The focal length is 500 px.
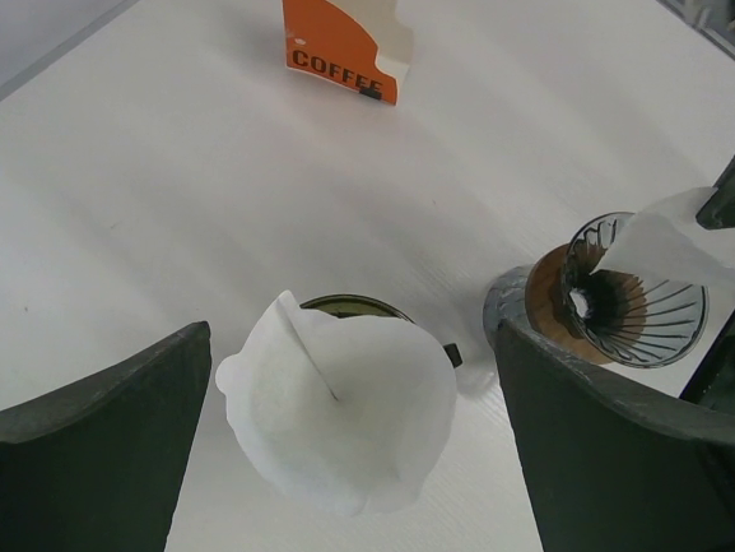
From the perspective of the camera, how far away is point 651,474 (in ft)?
0.234

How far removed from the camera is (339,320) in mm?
255

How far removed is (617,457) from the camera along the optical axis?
8.1cm

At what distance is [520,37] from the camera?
585 mm

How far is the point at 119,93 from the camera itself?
0.502 metres

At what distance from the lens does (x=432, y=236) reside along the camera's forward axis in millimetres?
509

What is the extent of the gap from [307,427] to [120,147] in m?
0.368

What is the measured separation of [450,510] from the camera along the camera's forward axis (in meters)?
0.449

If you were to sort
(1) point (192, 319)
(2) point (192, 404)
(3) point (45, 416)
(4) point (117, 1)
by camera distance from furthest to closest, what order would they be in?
(4) point (117, 1) → (1) point (192, 319) → (2) point (192, 404) → (3) point (45, 416)

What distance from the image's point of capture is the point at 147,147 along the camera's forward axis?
49.2cm

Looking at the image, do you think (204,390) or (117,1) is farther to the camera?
(117,1)

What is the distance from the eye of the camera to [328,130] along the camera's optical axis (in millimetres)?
523

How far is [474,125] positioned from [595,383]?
1.623 feet

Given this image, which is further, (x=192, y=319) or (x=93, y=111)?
(x=93, y=111)

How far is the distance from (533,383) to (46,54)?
23.32 inches

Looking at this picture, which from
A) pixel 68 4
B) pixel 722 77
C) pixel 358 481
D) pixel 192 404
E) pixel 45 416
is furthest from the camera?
pixel 722 77

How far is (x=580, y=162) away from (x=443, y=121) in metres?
0.159

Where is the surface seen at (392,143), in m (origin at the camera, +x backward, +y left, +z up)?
(-0.529, -0.027, 0.141)

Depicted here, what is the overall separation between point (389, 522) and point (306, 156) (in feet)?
1.175

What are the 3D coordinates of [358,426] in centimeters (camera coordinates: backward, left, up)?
(-29.0, 0.5, -8.7)

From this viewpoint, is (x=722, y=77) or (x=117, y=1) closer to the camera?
(x=117, y=1)

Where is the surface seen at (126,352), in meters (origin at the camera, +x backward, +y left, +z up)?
(-0.443, 0.217, -0.069)

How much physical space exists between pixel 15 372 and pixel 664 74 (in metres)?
0.763
